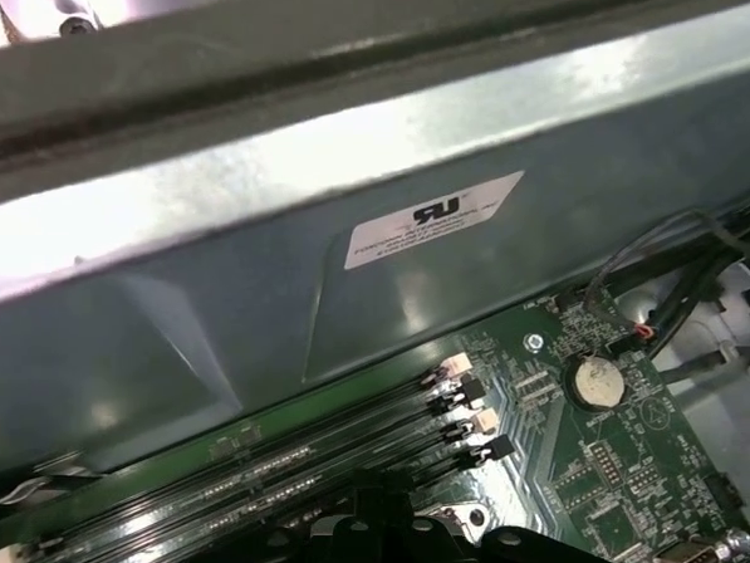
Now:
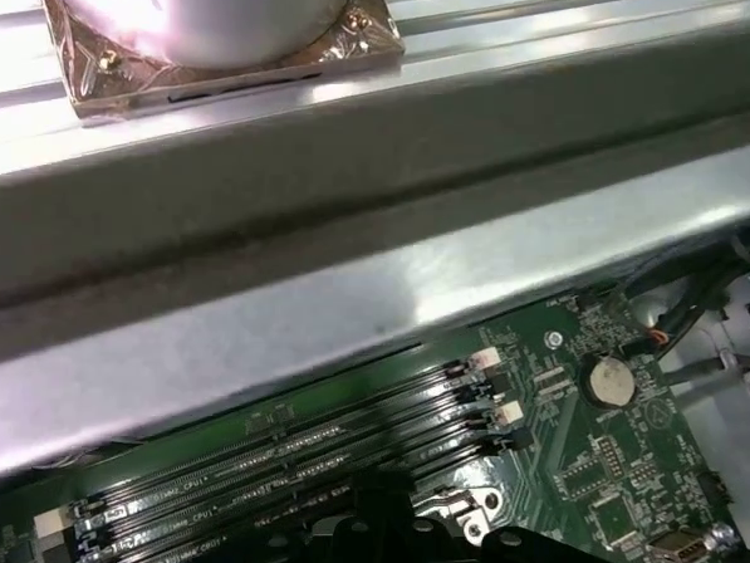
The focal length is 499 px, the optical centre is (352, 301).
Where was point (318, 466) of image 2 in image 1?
[288, 490]
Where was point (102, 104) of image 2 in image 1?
hidden
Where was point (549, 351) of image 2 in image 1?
[530, 355]
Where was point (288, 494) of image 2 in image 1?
[256, 521]
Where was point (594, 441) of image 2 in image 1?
[586, 447]
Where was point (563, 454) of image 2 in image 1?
[553, 463]
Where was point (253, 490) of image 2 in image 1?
[220, 519]
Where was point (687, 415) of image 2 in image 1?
[689, 414]
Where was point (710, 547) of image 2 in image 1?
[723, 556]
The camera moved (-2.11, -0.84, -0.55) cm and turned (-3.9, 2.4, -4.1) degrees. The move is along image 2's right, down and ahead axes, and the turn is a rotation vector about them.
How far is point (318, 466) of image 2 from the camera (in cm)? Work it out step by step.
Same point in image 1: (288, 490)
Lens distortion: small
With the camera's turn undone = (288, 490) rotated by (3.9, -2.4, 4.1) degrees = (256, 448)
Parallax in x = 256 - 318 = -62 px
Pixels from centre = 256 - 352 = -96 px
Depth = (focal length × move right - pixels from centre × move ahead) / parallax = (499 × (-2.11) - (-96) × (-0.55)) / (-62) = (-1052.89 - 52.8) / (-62) = -1105.69 / (-62) = 17.8 cm
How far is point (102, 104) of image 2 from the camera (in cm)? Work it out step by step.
Same point in image 1: hidden, so can't triangulate
Estimated depth ≈ 21.6 cm
